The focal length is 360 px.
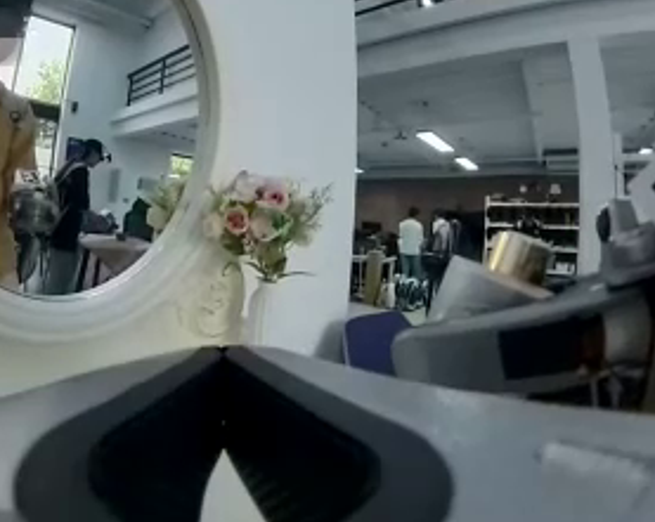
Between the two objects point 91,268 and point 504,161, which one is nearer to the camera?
point 91,268

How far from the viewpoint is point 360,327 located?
1060 mm

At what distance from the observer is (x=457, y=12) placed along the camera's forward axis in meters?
2.359

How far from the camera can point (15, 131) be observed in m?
0.308

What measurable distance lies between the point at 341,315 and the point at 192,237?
0.691 m

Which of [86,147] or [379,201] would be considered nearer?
[86,147]

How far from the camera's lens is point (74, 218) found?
40.5 cm

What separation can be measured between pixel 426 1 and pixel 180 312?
341.0 centimetres

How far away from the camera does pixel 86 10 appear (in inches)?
13.39

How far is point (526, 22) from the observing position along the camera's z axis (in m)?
2.187

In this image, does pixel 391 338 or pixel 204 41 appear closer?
pixel 204 41

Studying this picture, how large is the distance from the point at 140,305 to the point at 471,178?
5.752m

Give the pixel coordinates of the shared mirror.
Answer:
(117, 62)

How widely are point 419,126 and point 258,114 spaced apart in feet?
14.163

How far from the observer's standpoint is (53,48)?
1.049ft

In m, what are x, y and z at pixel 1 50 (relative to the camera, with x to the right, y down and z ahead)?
(-0.389, -0.243, 0.259)

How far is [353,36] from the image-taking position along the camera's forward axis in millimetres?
1054

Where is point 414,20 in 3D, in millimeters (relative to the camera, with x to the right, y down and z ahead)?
(825, -1862, 2539)
